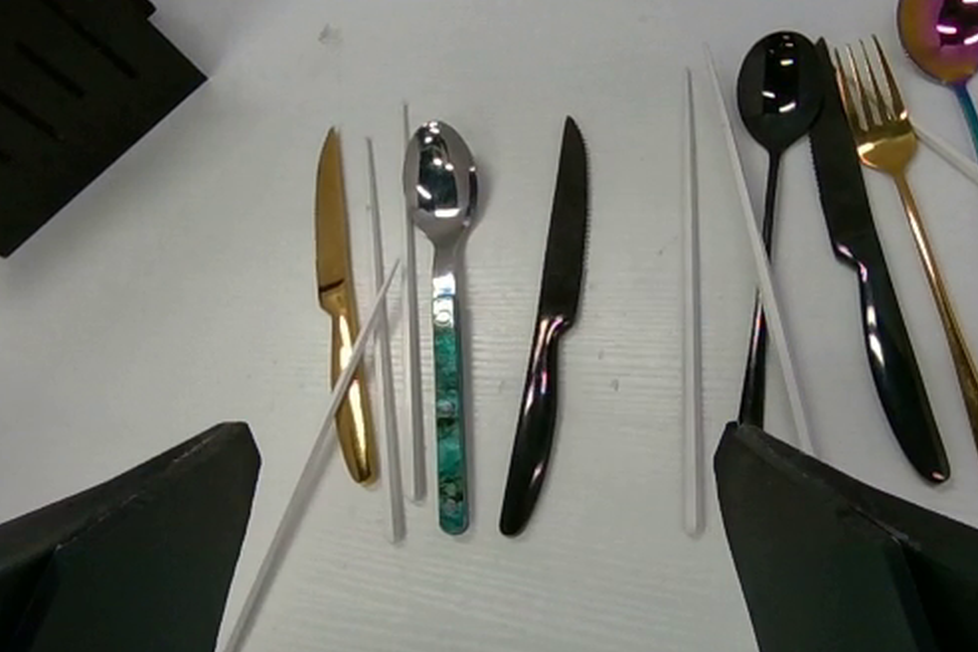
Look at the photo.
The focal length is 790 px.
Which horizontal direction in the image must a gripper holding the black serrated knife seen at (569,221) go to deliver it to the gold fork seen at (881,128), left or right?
right
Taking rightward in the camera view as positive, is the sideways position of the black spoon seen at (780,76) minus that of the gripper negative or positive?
positive
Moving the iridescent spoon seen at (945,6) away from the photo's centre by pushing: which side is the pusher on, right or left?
left
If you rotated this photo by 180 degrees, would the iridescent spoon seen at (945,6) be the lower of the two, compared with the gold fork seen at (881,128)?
yes
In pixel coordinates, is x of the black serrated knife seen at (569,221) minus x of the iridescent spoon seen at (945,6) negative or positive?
negative
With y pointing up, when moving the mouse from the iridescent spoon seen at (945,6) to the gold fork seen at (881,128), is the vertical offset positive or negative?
negative
